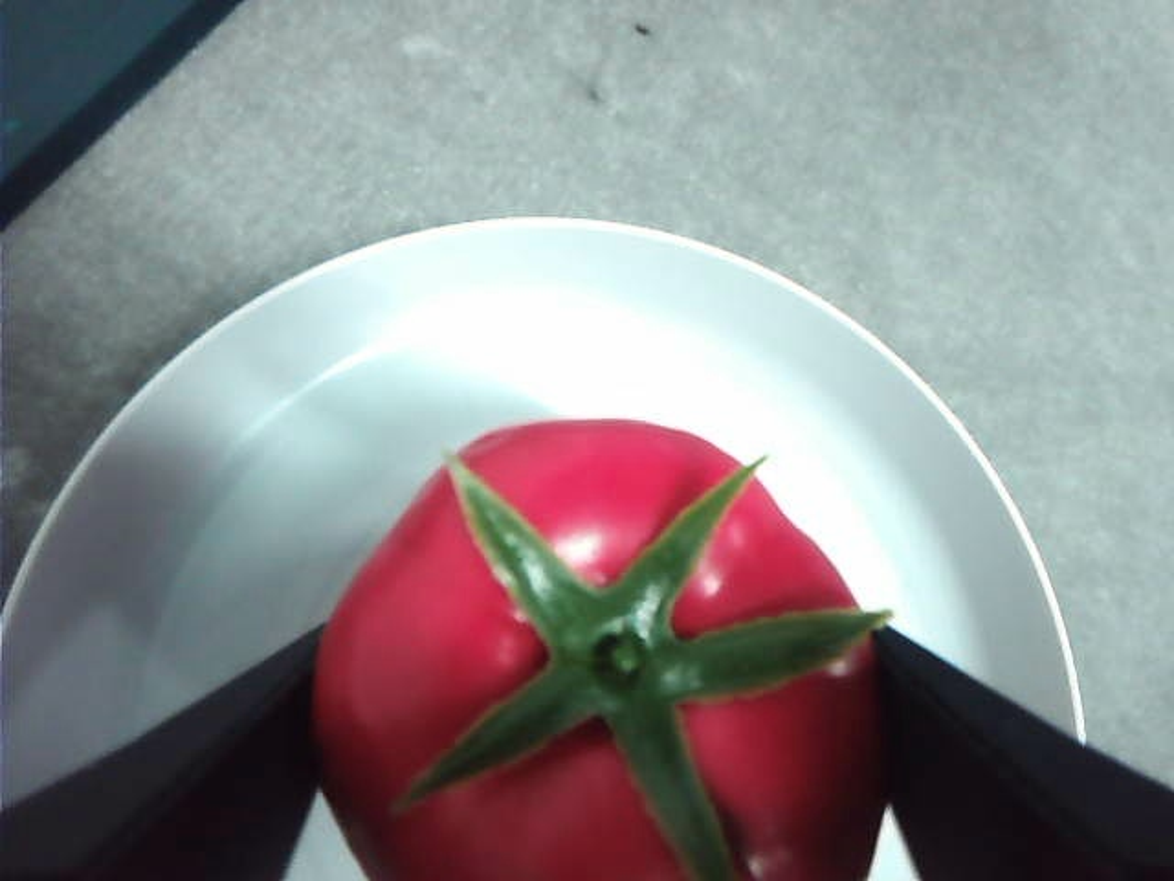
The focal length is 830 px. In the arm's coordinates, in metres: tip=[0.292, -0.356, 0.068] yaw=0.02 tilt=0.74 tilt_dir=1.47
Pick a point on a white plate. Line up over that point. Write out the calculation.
White plate: pixel (210, 531)
Going straight down, the gripper lands at: (607, 641)
Offset right in the image ~ -0.070 m
Offset up in the image ~ 0.023 m
Image right, in the arm's axes = (cos(yaw), sin(yaw)) = (cos(0.02), sin(0.02)) = (1.000, 0.020)
Image up, in the arm's axes = (-sin(yaw), cos(yaw)) = (-0.020, 1.000)
Move = offset right * image right + offset up * image up = -0.070 * (1.000, 0.020) + 0.023 * (-0.020, 1.000) = (-0.070, 0.022) m
New position = tip + move = (0.292, -0.356) + (-0.070, 0.022) = (0.222, -0.334) m
Distance to move = sqrt((-0.070)**2 + 0.022**2) = 0.073 m
Lined up already (within 0.02 m)? 0.073 >= 0.02, so no
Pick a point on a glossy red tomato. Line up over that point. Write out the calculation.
Glossy red tomato: pixel (426, 643)
Going straight down, the gripper lands at: (607, 641)
Offset right in the image ~ -0.024 m
Offset up in the image ~ -0.005 m
Image right, in the arm's axes = (cos(yaw), sin(yaw)) = (cos(0.02), sin(0.02)) = (1.000, 0.020)
Image up, in the arm's axes = (-sin(yaw), cos(yaw)) = (-0.020, 1.000)
Move = offset right * image right + offset up * image up = -0.024 * (1.000, 0.020) + (-0.005) * (-0.020, 1.000) = (-0.024, -0.005) m
New position = tip + move = (0.292, -0.356) + (-0.024, -0.005) = (0.268, -0.361) m
Distance to move = sqrt((-0.024)**2 + (-0.005)**2) = 0.025 m
Lined up already (within 0.02 m)? 0.025 >= 0.02, so no
